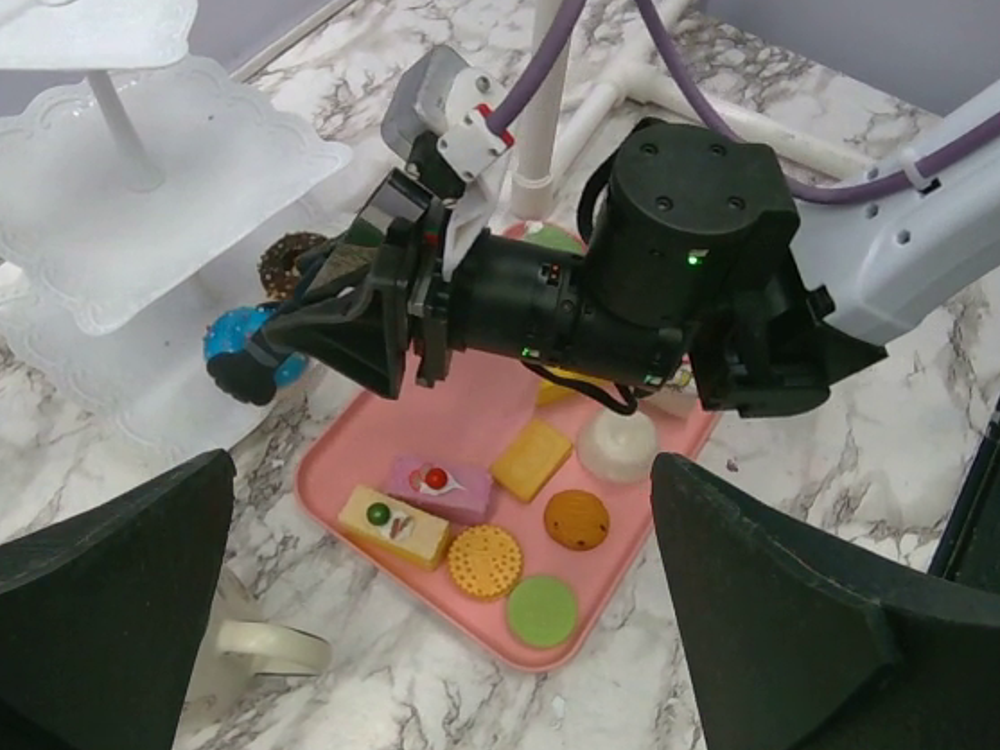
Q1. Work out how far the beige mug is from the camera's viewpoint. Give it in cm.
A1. 34.7

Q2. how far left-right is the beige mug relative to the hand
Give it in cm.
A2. left: 10.8

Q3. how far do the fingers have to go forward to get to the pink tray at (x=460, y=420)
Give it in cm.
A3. 22.3

